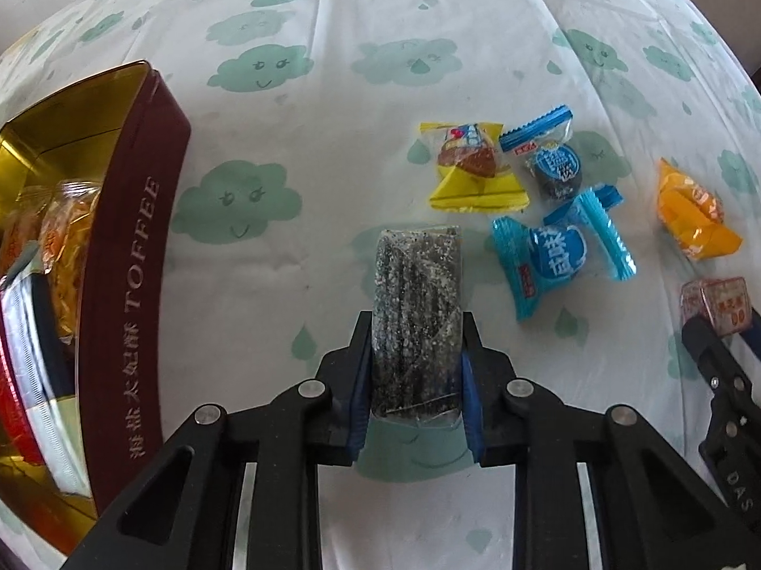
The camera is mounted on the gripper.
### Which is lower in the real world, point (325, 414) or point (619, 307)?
point (619, 307)

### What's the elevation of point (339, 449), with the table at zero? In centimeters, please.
6.4

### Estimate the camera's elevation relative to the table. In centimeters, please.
13.9

